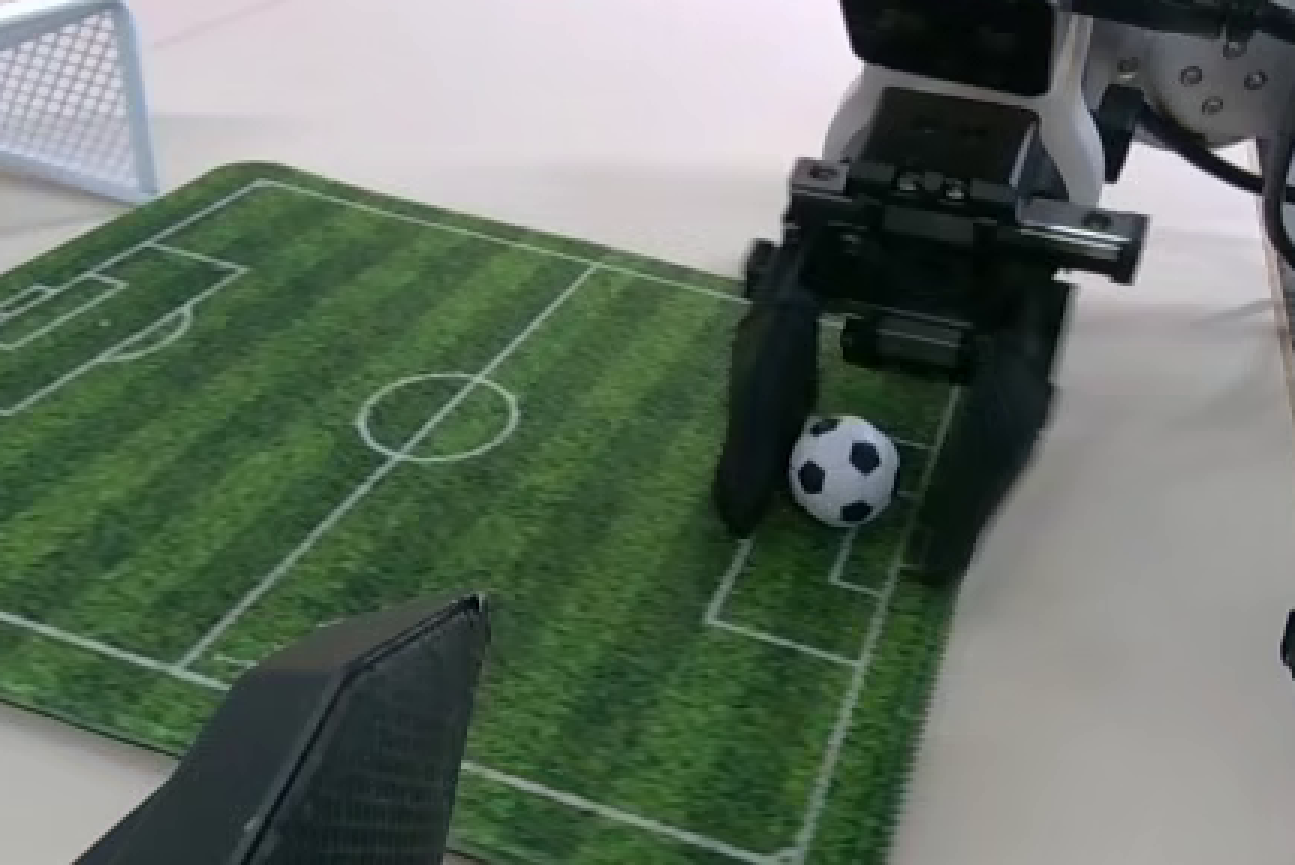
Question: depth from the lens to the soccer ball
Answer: 24.3 centimeters

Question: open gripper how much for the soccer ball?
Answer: 2.2 centimeters

